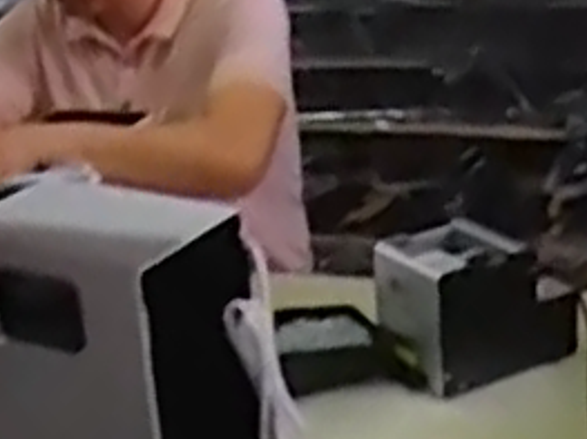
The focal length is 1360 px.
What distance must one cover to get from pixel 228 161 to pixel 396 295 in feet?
0.988

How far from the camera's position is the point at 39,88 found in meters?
1.943

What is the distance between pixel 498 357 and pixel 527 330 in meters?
0.045

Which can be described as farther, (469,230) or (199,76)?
(199,76)

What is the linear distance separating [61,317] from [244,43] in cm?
78.2

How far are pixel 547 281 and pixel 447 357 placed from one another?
0.140 m

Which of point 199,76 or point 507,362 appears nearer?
point 507,362

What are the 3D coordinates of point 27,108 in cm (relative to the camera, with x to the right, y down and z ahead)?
(-37.9, -15.9, 195.3)

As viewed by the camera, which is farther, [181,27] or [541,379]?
[181,27]

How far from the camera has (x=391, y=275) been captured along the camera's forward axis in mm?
1514

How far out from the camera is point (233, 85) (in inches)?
69.28

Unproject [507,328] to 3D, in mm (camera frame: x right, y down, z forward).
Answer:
(232, 118, 1468)

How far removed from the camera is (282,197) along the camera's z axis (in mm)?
1927

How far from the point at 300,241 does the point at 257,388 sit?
0.950 metres

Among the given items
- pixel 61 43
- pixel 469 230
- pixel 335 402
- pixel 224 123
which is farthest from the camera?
pixel 61 43

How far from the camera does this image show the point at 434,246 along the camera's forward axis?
1512 mm

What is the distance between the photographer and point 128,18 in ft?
6.208

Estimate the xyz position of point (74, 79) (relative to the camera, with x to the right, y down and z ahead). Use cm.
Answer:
(-30.3, -19.5, 189.7)

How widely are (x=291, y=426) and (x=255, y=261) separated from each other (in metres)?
0.144

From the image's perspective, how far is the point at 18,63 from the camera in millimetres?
1953

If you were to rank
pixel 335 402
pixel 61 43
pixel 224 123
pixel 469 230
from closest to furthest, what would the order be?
pixel 335 402 < pixel 469 230 < pixel 224 123 < pixel 61 43

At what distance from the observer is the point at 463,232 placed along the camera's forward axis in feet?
5.172

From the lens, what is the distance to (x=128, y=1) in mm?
1870
